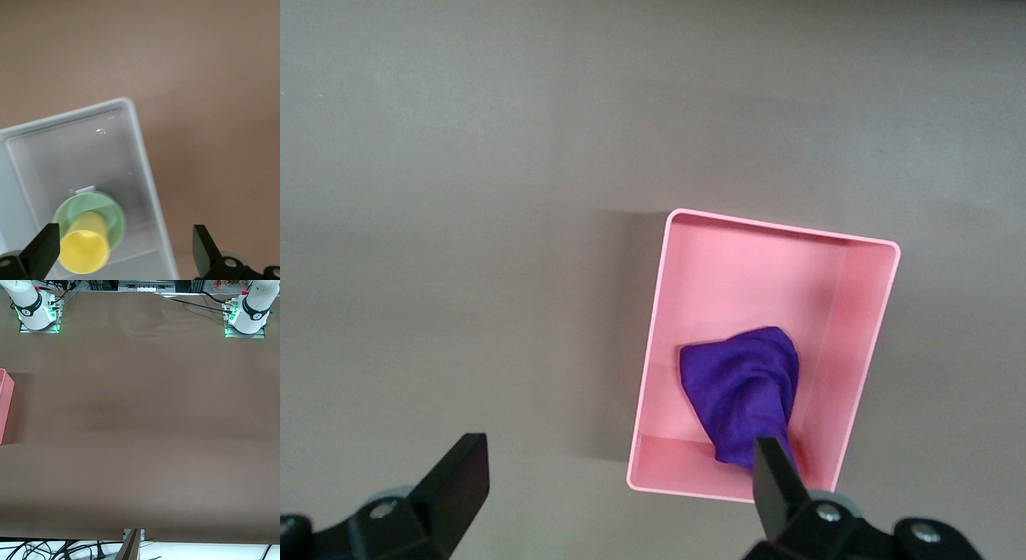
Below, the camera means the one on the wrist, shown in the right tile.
Q1. The pink bin seen at column 746, row 250 is to the right of the end effector, true? (yes/no)
A1. yes

Q2. If the gripper moves 570mm in the direction it points, is it still short of the pink bin seen at column 746, row 250, or not? (yes/no)
A2. no

Q3. how far do the fingers have to go forward to get to the cloth seen at column 740, row 390
Measure in mm. A rough figure will do.
A3. Roughly 392mm ahead of the tips.

Q4. Compute the lateral displacement of the cloth seen at column 740, row 390 from the center of the fingertips. Measure in mm. A rough figure will do.
A4. From here, 122mm right.

